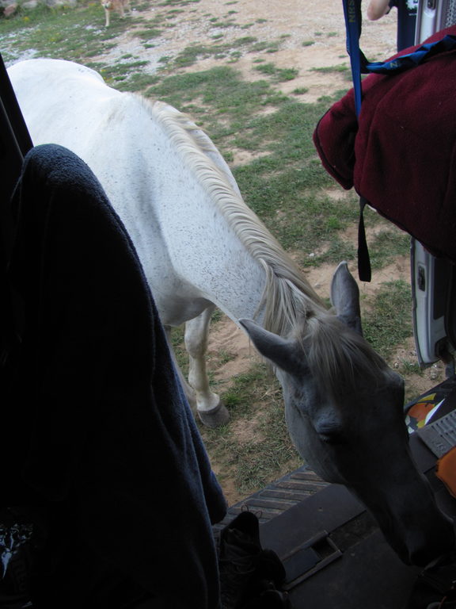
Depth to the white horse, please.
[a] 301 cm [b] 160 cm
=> b
